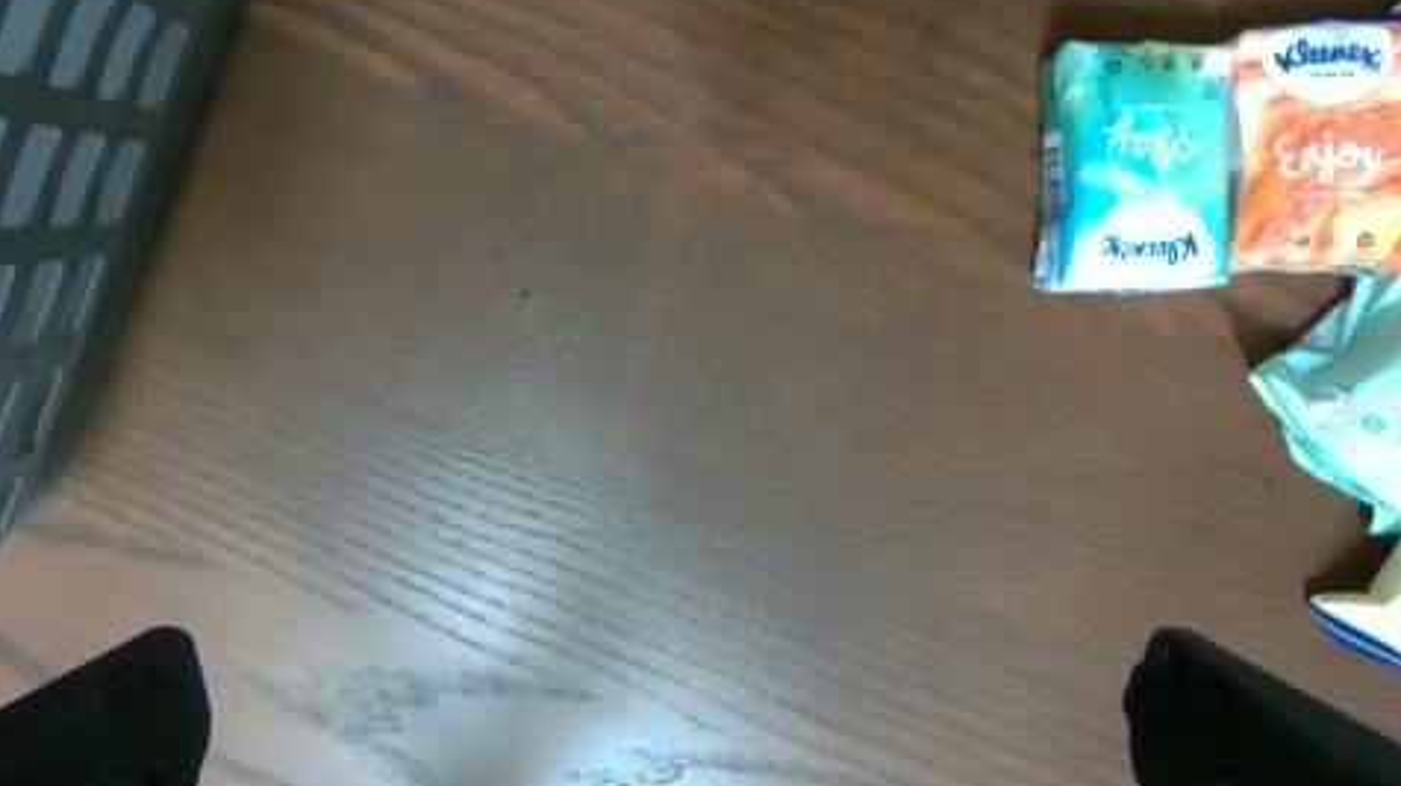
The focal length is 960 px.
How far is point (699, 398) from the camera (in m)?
0.327
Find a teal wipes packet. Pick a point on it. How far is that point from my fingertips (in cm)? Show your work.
Where the fingertips would meet: at (649, 688), depth ≈ 9.5 cm
Teal wipes packet: at (1137, 110), depth ≈ 28.2 cm
Ahead = object depth − fingertip depth = 28.2 − 9.5 = 18.7 cm
Right of the fingertips ≈ 14.3 cm
Down from the fingertips ≈ -10.5 cm
Distance = √(ahead² + right² + down²) = √(18.7² + 14.3² + (-10.5)²) = 25.8 cm
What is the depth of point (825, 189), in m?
0.319
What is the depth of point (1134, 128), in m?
0.282
